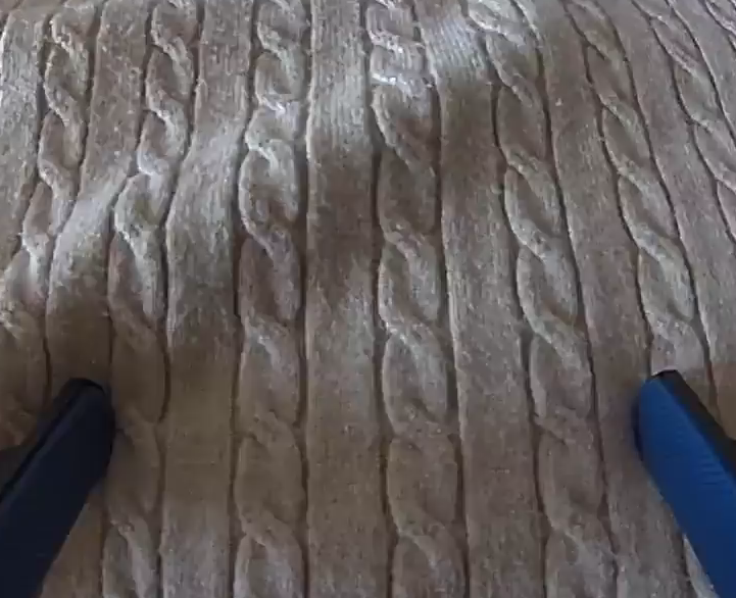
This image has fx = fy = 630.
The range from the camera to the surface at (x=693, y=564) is 11 cm.
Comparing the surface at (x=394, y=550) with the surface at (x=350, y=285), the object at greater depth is the surface at (x=350, y=285).
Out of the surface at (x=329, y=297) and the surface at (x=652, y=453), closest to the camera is the surface at (x=652, y=453).
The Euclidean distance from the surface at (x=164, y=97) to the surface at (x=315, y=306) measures 7 cm.
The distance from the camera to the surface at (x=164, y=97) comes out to 15 cm.
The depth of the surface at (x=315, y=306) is 13 cm.
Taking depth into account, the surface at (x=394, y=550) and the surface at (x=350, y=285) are 6 cm apart.
